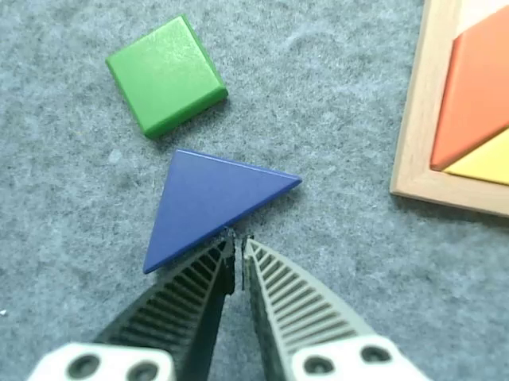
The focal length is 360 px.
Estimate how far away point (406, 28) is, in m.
0.14
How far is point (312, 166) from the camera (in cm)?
13.5
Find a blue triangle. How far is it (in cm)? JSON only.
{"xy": [211, 198], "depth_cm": 12.7}
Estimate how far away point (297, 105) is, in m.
0.14
